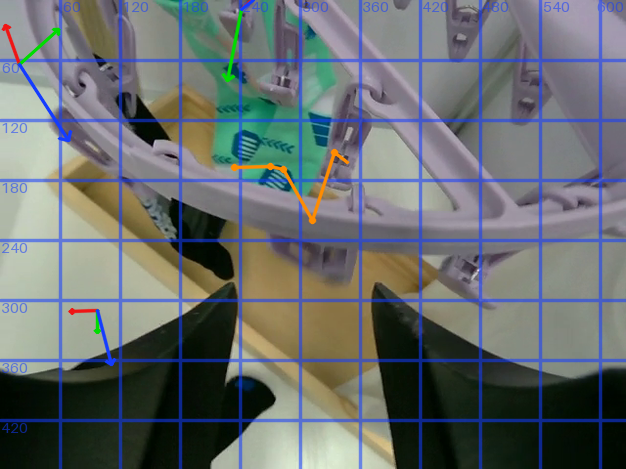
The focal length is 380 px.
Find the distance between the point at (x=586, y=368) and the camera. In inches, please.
8.0
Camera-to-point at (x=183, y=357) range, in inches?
3.3
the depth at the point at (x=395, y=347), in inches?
4.3
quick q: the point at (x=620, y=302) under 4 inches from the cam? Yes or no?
No.
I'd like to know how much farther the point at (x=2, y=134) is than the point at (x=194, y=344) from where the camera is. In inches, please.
17.3
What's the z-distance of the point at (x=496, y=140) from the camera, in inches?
24.6
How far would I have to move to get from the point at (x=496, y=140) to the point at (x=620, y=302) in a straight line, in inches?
19.0
